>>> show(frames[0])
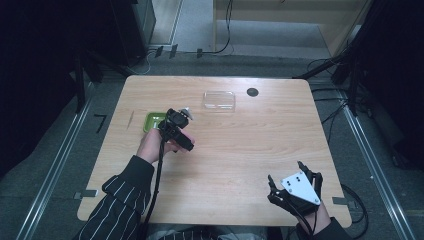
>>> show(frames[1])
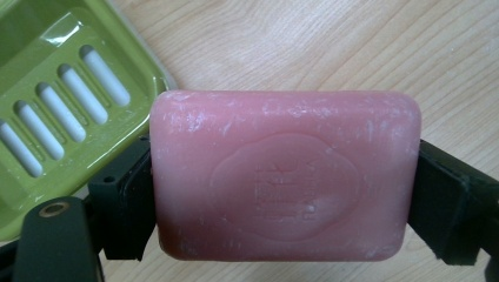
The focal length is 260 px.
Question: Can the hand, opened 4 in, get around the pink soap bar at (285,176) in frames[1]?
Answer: yep

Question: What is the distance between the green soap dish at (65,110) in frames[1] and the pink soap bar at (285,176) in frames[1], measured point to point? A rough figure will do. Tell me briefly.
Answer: Roughly 6 in in a straight line.

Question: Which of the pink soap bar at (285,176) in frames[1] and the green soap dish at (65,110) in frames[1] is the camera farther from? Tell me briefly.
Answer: the green soap dish

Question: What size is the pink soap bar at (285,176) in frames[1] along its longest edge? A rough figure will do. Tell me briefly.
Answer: Estimated 3 in.

